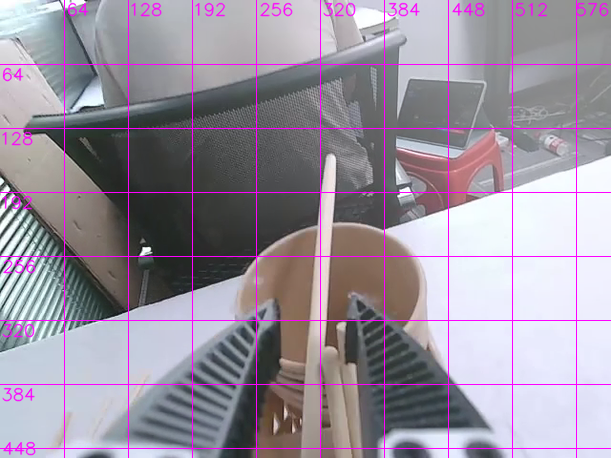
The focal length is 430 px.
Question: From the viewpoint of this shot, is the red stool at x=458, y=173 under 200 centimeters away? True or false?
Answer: True.

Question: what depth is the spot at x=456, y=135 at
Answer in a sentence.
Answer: The distance from the camera to the spot at x=456, y=135 is 133.6 centimeters.

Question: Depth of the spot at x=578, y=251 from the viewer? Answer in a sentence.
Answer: The spot at x=578, y=251 appears at a camera distance of 39.8 centimeters.

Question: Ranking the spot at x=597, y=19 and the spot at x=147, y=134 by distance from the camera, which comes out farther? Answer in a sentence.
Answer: Checking the spot at x=597, y=19 against the spot at x=147, y=134, the farther from the camera turns out to be the spot at x=597, y=19.

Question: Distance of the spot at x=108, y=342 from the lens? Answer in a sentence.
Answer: The z-distance from the camera to the spot at x=108, y=342 is 48.8 centimeters.

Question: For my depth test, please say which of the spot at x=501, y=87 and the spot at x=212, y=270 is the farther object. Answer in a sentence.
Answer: Of the pair the spot at x=501, y=87 and the spot at x=212, y=270, the one farther out is the spot at x=501, y=87.

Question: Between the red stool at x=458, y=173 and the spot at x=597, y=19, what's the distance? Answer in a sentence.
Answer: The red stool at x=458, y=173 and the spot at x=597, y=19 are 150.4 centimeters apart.

